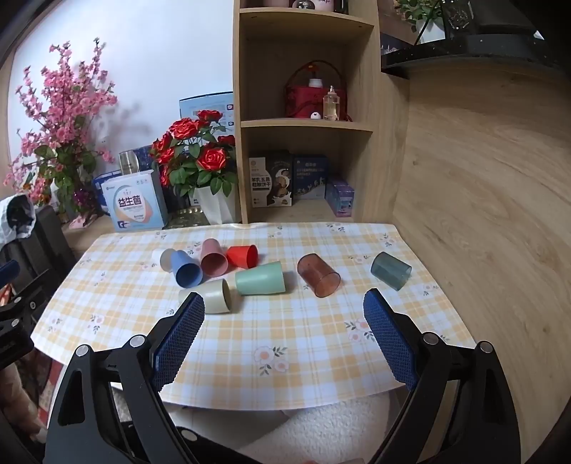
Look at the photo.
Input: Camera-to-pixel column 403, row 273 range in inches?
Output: 18.5 inches
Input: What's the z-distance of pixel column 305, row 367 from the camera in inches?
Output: 13.7 inches
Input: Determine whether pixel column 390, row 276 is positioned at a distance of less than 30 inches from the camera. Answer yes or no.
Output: Yes
